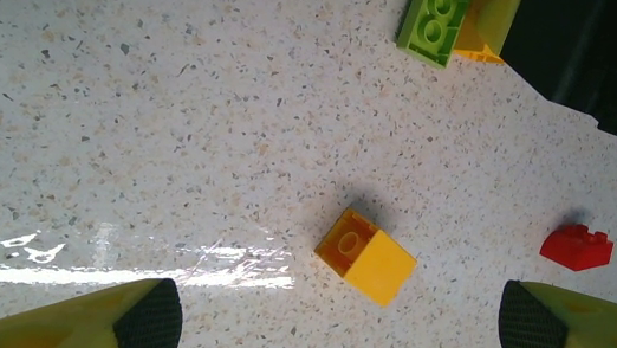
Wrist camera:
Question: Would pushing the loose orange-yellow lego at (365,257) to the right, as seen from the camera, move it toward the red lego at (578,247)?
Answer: Yes.

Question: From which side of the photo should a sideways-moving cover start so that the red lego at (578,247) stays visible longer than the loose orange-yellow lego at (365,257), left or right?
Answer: Left.

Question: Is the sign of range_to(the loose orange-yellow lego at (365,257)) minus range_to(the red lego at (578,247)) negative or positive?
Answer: Negative.

